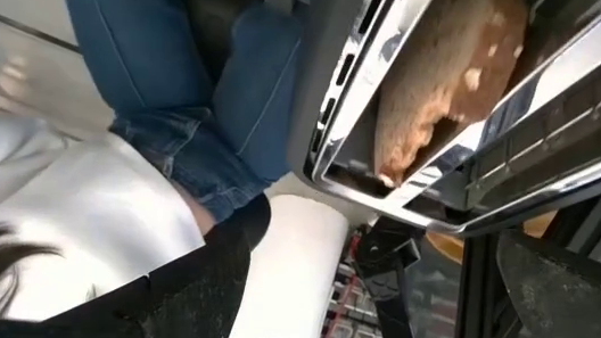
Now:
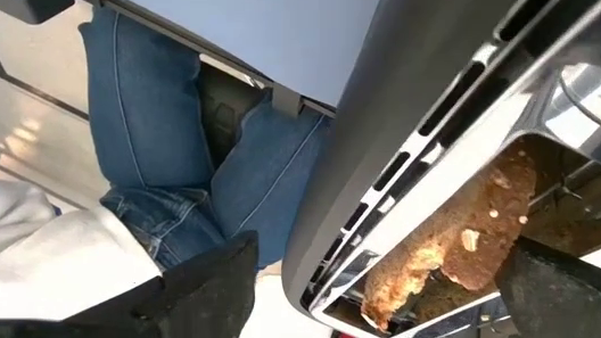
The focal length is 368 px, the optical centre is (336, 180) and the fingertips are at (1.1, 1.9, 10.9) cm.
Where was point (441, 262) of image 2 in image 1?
[447, 108]
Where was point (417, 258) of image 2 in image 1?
[423, 113]
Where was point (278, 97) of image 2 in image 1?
out of view
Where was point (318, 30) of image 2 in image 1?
out of view
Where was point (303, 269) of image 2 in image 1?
[301, 135]
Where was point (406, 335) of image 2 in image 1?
[412, 179]
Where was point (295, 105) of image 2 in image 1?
[288, 2]
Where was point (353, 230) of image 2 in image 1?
[343, 84]
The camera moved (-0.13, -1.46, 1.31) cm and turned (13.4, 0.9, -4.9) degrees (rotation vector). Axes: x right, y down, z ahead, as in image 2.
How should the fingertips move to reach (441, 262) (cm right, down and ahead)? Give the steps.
Same point in image 1: (447, 108)
Lens distortion: small
With the camera's turn undone = (447, 108) rotated by (-13.4, -0.9, 4.9) degrees = (441, 204)
Parallax in y = 204 − 262 = -58 px
Pixels from centre = 204 − 180 = 24 px
Depth = (focal length × move down − pixels from centre × move ahead) / parallax = (368 × (-1.46) − 24 × 1.31) / (-58) = (-537.28 − 31.44) / (-58) = -568.72 / (-58) = 9.8 cm
Right of the camera = (x − centre x) × depth / focal length = (441 − 336) × 9.8 / 368 = 2.8 cm
Down from the camera = (y − centre y) × depth / focal length = (262 − 180) × 9.8 / 368 = 2.2 cm
From the fingertips = (right, down, depth) − fingertips = (2.8, 2.2, 9.8) − (1.1, 1.9, 10.9) = (1.7, 0.3, -1.1) cm
If I closed now, would that point be between the fingertips? yes
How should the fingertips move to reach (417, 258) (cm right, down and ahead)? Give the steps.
Same point in image 1: (423, 113)
Lens distortion: small
With the camera's turn undone = (423, 113) rotated by (-13.4, -0.9, 4.9) degrees = (418, 207)
Parallax in y = 207 − 258 = -51 px
Pixels from centre = 207 − 180 = 27 px
Depth = (focal length × move down − pixels from centre × move ahead) / parallax = (368 × (-1.46) − 27 × 1.31) / (-51) = (-537.28 − 35.37) / (-51) = -572.65 / (-51) = 11.2 cm
Right of the camera = (x − centre x) × depth / focal length = (417 − 336) × 11.2 / 368 = 2.5 cm
Down from the camera = (y − centre y) × depth / focal length = (258 − 180) × 11.2 / 368 = 2.4 cm
From the fingertips = (right, down, depth) − fingertips = (2.5, 2.4, 11.2) − (1.1, 1.9, 10.9) = (1.4, 0.5, 0.3) cm
If I closed now, would that point be between the fingertips? yes
